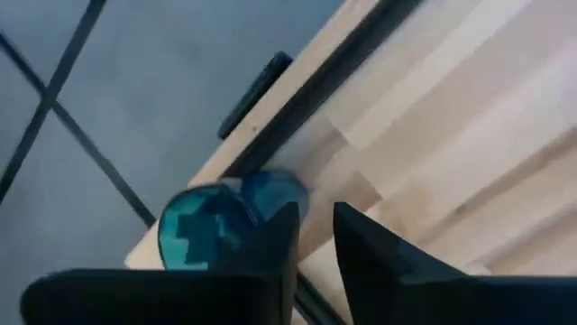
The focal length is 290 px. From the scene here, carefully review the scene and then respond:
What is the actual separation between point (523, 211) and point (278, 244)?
0.235 m

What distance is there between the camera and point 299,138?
0.265 metres

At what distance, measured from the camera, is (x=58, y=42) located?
4.091 feet

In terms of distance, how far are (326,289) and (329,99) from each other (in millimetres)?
181

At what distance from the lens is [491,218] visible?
0.228 metres

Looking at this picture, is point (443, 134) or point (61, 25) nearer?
point (443, 134)

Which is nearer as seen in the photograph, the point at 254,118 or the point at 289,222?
the point at 289,222

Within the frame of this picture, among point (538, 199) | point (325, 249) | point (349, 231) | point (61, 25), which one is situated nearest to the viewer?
point (349, 231)

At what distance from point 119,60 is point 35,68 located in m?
0.578

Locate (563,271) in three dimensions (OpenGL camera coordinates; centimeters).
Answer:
(20.6, -8.0, -21.9)

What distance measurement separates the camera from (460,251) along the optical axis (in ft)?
0.788

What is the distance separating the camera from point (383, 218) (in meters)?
0.255

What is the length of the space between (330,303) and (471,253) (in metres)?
0.137

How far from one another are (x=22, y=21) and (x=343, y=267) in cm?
184.4

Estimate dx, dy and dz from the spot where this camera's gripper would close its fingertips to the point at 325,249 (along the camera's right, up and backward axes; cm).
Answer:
(2.3, -6.1, -16.8)

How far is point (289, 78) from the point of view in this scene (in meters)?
0.247

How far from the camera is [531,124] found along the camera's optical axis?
8.21 inches

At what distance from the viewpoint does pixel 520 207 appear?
220mm

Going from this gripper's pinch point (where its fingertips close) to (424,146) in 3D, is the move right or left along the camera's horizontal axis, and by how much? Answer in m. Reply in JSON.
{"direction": "right", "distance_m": 0.097}

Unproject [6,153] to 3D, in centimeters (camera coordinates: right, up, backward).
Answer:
(-148.4, 6.4, -151.0)

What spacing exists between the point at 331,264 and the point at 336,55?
0.616ft

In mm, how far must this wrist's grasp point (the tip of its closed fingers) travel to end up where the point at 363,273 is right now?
37

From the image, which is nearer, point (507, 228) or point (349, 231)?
point (349, 231)

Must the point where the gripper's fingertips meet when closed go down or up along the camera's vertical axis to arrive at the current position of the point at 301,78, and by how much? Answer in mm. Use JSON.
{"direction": "up", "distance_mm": 91}

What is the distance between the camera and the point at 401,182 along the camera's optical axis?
0.803 feet

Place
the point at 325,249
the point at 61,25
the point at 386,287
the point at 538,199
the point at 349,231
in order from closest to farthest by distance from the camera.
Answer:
the point at 386,287, the point at 349,231, the point at 538,199, the point at 325,249, the point at 61,25

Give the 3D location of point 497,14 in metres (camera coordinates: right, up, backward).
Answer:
(0.145, 0.106, -0.203)
